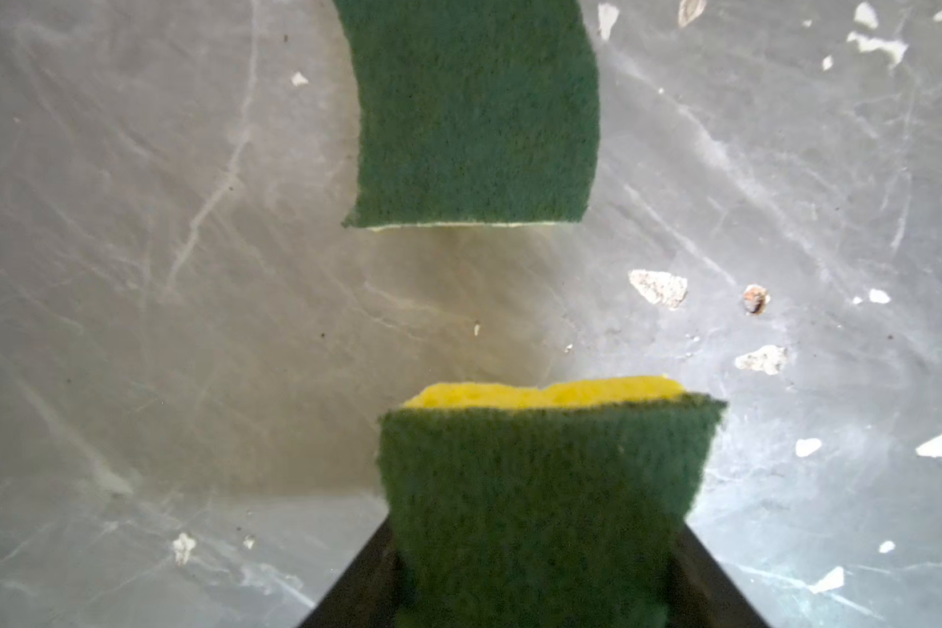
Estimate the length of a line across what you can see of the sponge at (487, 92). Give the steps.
Actual size ≈ 6.5 cm
Opposite edges: (359, 96), (597, 90)
Size in pixels = √((597 − 359)² + (96 − 90)²) = 238 px
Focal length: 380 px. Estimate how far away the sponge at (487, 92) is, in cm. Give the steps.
Distance = focal length × actual size ÷ size in pixels = 380 × 6.5 ÷ 238 = 10.4 cm
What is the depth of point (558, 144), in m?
0.109
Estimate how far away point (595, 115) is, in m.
0.111
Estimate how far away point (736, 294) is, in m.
0.140
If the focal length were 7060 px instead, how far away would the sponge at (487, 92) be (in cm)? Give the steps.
Distance = focal length × actual size ÷ size in pixels = 7060 × 6.5 ÷ 238 = 192.8 cm
